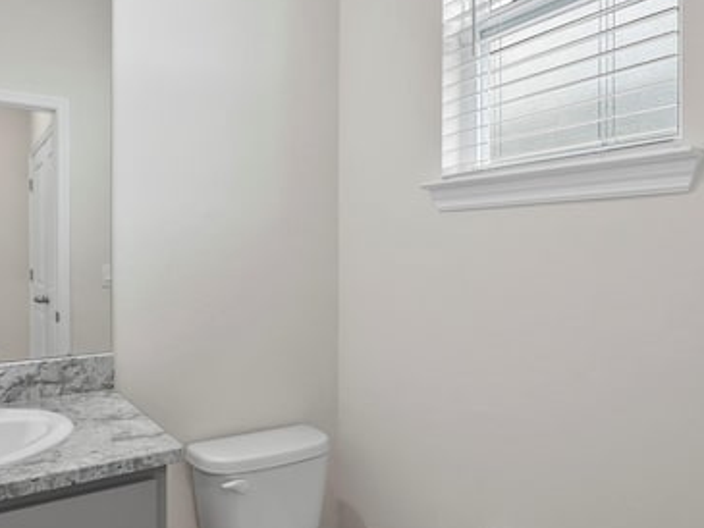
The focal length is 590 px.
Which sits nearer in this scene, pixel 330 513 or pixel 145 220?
pixel 145 220

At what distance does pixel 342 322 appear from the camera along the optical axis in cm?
203

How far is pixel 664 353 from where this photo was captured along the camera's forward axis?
3.86 feet

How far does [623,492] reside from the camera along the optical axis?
125 cm

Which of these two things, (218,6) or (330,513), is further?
(330,513)

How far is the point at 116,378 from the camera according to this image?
1579 millimetres

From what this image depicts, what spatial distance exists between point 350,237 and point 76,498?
1.18 m

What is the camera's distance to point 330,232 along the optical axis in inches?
79.0

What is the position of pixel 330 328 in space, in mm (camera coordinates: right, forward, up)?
(-78, 2029, -222)

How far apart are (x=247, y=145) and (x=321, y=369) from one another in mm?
781

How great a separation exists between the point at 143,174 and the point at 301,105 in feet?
1.92

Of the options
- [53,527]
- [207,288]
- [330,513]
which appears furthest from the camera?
[330,513]

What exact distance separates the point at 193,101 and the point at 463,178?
2.66 feet

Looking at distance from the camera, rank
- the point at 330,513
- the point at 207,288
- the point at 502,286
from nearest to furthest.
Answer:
the point at 502,286 → the point at 207,288 → the point at 330,513

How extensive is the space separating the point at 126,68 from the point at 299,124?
57cm

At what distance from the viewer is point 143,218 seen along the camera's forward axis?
1619 millimetres

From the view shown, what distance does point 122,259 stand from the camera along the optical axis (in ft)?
5.20

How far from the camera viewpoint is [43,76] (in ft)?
4.86

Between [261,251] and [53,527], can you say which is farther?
[261,251]

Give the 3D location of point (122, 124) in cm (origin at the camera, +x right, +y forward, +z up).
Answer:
(-63, 157, 38)

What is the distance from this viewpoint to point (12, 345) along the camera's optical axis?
4.74 ft

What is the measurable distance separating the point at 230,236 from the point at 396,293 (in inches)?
21.1

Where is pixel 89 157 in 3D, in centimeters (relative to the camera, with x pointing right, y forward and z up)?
(-71, 154, 29)
